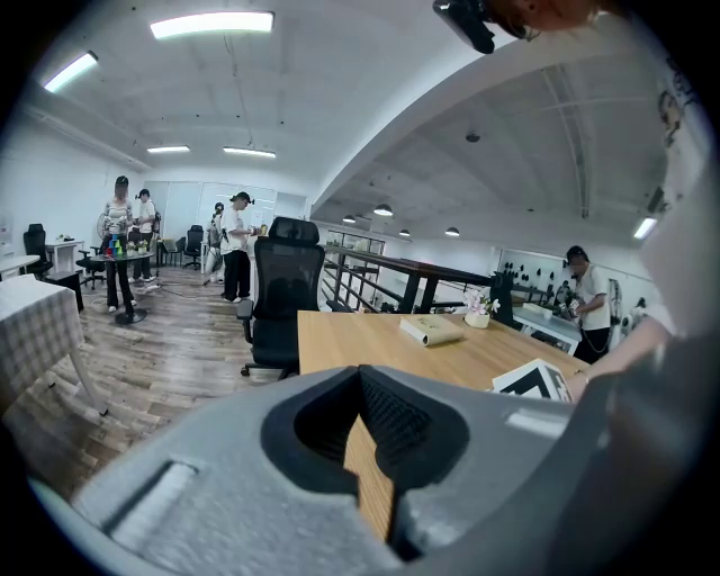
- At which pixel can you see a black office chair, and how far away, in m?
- [280, 294], 1.2 m
